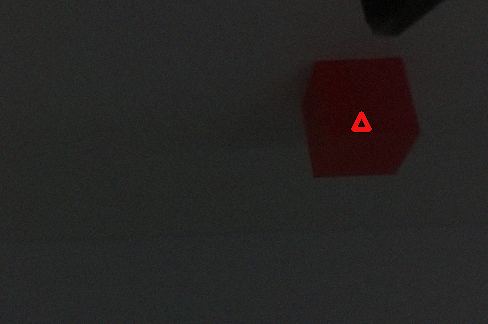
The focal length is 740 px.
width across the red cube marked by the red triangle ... 64 millimetres
